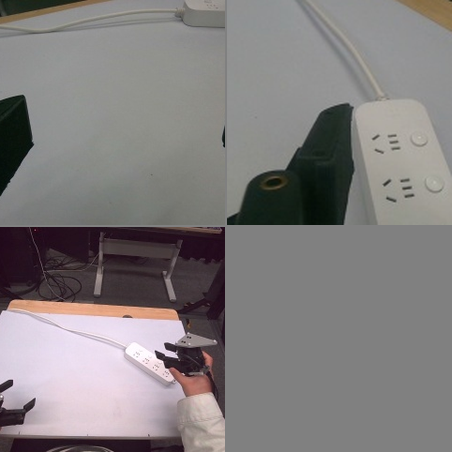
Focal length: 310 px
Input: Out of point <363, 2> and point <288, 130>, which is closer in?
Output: point <288, 130>
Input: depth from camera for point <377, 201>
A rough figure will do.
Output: 223 mm
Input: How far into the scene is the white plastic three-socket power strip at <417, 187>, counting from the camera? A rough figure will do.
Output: 229 mm
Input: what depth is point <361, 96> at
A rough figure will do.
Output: 323 mm
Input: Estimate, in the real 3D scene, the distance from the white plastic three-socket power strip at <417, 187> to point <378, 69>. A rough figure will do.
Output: 159 mm
